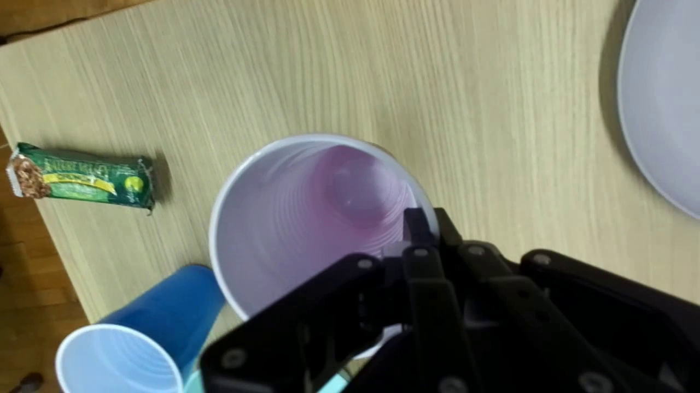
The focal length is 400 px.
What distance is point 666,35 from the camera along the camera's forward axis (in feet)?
0.930

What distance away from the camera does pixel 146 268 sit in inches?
15.33

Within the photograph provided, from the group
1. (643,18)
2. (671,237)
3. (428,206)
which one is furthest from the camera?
(671,237)

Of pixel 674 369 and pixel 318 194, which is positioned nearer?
pixel 674 369

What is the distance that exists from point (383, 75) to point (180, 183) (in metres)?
0.202

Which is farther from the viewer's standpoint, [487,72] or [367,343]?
[487,72]

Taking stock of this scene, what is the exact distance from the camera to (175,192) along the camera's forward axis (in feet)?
1.193

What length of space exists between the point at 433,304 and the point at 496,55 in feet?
0.852

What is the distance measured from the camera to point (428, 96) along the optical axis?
315mm

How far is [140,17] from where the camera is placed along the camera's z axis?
32.3 cm

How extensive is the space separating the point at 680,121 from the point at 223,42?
354mm

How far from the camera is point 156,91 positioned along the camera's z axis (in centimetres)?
33.8

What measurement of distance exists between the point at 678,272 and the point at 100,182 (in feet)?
1.601

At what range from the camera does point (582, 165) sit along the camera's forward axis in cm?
31.7

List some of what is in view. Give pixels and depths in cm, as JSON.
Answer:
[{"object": "grey plate", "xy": [666, 108], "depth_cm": 29.6}, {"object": "green-wrapped bar", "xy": [81, 176], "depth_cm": 33.9}, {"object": "blue cup", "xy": [150, 322], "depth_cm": 29.0}]

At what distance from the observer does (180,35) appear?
0.323 m

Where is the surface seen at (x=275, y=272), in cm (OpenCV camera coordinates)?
(-3.8, 3.7, 19.7)

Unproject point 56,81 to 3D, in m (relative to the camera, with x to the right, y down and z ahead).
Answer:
(-0.256, -0.100, 0.347)
